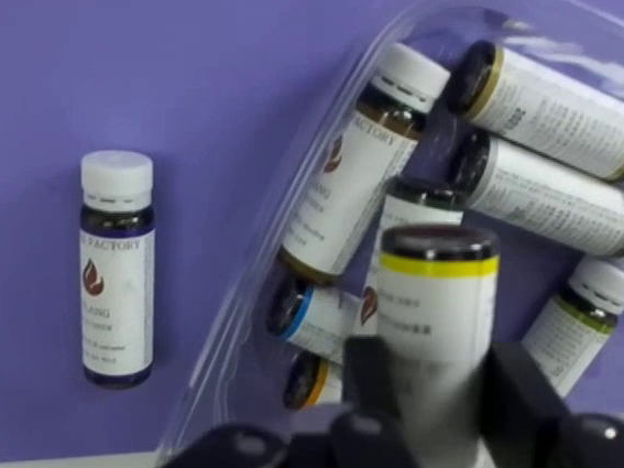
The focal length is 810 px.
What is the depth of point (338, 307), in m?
0.270
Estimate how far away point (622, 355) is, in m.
0.315
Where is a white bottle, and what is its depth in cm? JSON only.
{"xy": [116, 173], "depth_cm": 25.0}
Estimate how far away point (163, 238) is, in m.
0.281
